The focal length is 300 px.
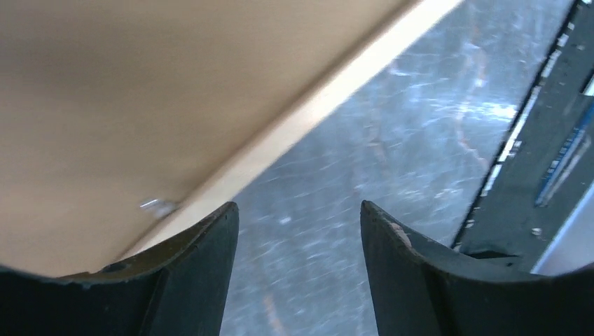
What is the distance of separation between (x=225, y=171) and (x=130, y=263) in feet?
0.335

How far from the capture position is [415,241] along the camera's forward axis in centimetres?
9.2

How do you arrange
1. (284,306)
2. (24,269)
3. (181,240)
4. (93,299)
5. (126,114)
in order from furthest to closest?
(284,306), (24,269), (126,114), (181,240), (93,299)

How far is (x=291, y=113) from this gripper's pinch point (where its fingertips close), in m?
0.053

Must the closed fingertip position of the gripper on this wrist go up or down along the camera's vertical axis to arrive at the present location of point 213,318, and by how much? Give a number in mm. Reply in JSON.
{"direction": "down", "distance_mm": 34}

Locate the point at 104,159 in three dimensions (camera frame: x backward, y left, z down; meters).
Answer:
(-0.157, 0.103, -0.005)

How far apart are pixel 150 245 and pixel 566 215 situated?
365mm

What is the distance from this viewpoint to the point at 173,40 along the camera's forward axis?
0.139 m

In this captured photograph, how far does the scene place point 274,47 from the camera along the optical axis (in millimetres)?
150

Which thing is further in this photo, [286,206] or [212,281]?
[286,206]

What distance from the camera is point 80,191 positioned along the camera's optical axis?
162 millimetres

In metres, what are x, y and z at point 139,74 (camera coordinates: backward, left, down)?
(-0.142, 0.077, -0.045)

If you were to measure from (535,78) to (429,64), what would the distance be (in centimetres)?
8.7

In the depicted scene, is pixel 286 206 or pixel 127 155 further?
pixel 286 206

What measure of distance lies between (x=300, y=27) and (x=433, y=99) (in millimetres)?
103

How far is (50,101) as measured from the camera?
13.8 cm

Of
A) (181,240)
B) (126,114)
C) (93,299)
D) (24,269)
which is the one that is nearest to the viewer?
(93,299)

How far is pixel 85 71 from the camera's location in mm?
136

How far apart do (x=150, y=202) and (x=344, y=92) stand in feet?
0.423

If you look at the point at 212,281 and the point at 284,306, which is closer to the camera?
the point at 212,281

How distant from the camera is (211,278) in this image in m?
0.102

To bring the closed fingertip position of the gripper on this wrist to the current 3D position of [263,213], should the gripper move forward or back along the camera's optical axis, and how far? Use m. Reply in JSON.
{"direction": "forward", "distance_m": 0.062}

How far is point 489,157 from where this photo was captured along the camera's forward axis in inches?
9.23

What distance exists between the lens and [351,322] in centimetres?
30.2

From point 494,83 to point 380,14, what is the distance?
0.342 ft

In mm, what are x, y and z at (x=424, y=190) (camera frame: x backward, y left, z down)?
(-235, -95, 16)

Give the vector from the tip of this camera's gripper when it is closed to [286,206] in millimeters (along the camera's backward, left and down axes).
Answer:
(-63, 8, 7)
